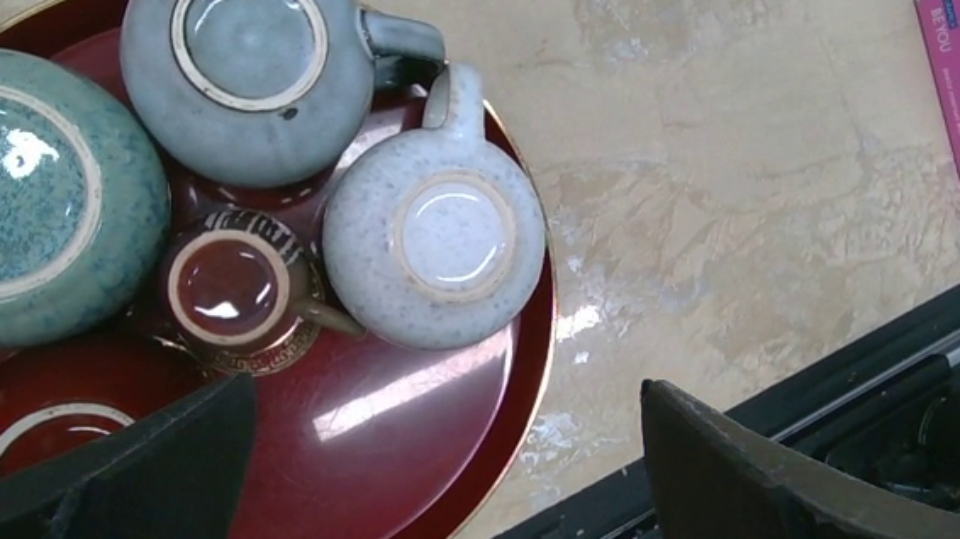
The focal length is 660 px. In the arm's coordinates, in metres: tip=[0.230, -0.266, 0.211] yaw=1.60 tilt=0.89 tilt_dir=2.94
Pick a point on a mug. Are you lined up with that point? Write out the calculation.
Mug: at (251, 53)
Spot straight below the gripper: (362, 341)
Error right in the image ≈ -0.047 m
Error up in the image ≈ 0.108 m
Image right, in the arm's axes = (cos(yaw), sin(yaw)) = (cos(1.60), sin(1.60)) = (-0.029, 1.000)
Image up, in the arm's axes = (-sin(yaw), cos(yaw)) = (-1.000, -0.029)
Move = error right × image right + error up × image up = -0.047 × (-0.029, 1.000) + 0.108 × (-1.000, -0.029) = (-0.107, -0.050) m
New position = tip + move = (0.230, -0.266) + (-0.107, -0.050) = (0.123, -0.316) m
Distance to move = √((-0.107)² + (-0.050)²) = 0.118 m
Lined up (within 0.02 m)? 0.118 ≥ 0.02, so no
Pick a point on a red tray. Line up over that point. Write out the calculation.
Red tray: at (387, 443)
Spot straight below the gripper: (362, 341)
Error right in the image ≈ 0.017 m
Error up in the image ≈ -0.056 m
Image right, in the arm's axes = (cos(yaw), sin(yaw)) = (cos(1.60), sin(1.60)) = (-0.029, 1.000)
Image up, in the arm's axes = (-sin(yaw), cos(yaw)) = (-1.000, -0.029)
Move = error right × image right + error up × image up = 0.017 × (-0.029, 1.000) + (-0.056) × (-1.000, -0.029) = (0.056, 0.019) m
New position = tip + move = (0.230, -0.266) + (0.056, 0.019) = (0.286, -0.247) m
Distance to move = √(0.056² + 0.019²) = 0.059 m
Lined up to begin with (within 0.02 m)? 0.059 ≥ 0.02, so no
